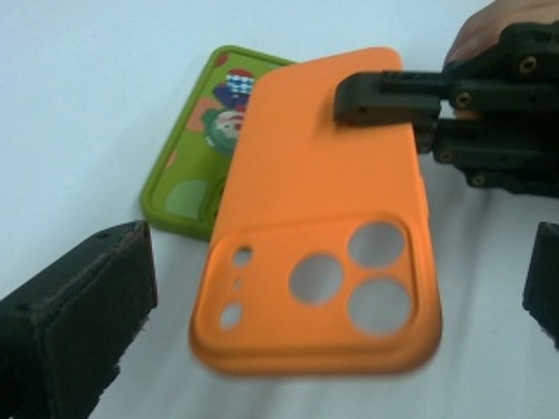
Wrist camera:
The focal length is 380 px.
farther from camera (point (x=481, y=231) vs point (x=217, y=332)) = Point (x=481, y=231)
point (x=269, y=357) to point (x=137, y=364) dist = 11.2 cm
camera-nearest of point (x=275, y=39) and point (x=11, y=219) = Point (x=11, y=219)
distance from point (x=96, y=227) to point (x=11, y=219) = 4.4 cm
